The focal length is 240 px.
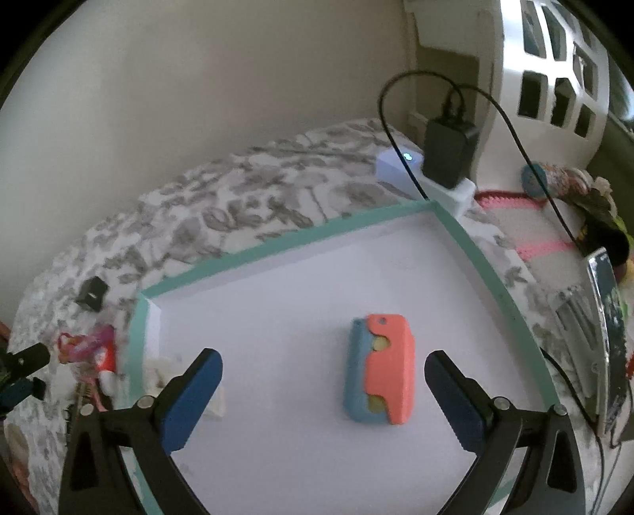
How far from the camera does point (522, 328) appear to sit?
12.7 centimetres

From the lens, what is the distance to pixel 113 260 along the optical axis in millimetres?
274

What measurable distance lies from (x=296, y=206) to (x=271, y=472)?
25.1 centimetres

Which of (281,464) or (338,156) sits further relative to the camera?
(338,156)

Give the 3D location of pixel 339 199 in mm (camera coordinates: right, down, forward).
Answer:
(20, -87, 258)

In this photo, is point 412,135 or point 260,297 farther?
point 412,135

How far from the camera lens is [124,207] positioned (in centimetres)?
37.1

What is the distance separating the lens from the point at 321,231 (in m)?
0.199

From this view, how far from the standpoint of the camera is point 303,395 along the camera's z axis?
0.151m

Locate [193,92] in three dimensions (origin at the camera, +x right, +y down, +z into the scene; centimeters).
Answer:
(-23.1, -33.6, 29.6)

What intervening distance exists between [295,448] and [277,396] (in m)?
0.039

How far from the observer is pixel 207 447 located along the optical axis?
5.24 inches

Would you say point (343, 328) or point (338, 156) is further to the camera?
point (338, 156)

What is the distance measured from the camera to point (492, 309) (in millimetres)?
157

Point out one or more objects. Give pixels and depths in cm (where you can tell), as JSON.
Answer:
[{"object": "teal-rimmed white tray", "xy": [277, 246], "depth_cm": 19.8}, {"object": "coral-and-blue case", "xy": [382, 374], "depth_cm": 13.2}, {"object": "phone", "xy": [608, 325]}, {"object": "white clip", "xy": [159, 372], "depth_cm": 12.5}, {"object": "black adapter", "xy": [448, 155], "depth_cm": 18.1}]

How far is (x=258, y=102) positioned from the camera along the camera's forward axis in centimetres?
35.2

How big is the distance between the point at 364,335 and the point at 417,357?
44 millimetres

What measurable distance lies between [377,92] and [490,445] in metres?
0.542
